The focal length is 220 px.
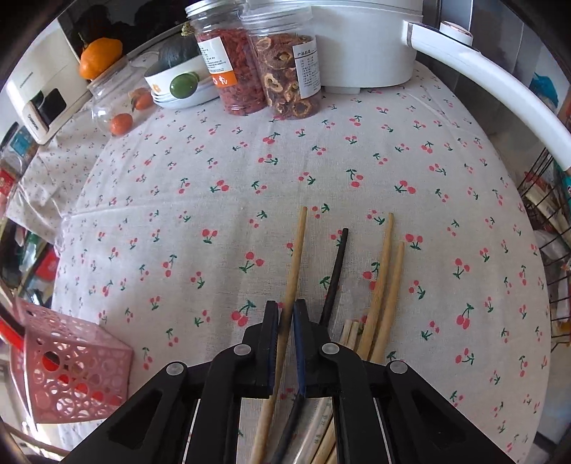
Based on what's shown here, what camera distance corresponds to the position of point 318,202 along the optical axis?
0.503 ft

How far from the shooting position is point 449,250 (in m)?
0.12

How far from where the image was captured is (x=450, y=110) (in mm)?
175

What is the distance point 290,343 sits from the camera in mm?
123

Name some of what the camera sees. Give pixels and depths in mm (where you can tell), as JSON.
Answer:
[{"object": "pink basket", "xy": [67, 374]}, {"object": "wooden chopstick", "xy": [296, 256], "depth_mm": 140}, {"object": "white pot", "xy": [357, 42]}, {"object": "black chopstick", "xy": [335, 271], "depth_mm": 134}, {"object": "long handle", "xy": [499, 95]}]

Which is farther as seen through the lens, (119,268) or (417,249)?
(119,268)

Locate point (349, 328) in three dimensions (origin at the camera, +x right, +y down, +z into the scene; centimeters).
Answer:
(3.6, 4.5, 11.8)

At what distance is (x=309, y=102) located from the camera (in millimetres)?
177

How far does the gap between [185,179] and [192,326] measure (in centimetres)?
13.2

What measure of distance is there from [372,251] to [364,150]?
0.09 m

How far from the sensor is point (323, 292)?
0.13 m

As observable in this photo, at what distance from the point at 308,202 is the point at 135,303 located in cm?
16.0

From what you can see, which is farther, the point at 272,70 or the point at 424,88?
the point at 424,88

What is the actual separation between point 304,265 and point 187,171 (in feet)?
0.48

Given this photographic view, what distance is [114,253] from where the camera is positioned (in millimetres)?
168

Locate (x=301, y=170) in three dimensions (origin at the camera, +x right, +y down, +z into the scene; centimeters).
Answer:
(1.1, -6.4, 16.6)

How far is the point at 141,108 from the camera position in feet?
0.86

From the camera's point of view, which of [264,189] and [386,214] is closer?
[386,214]
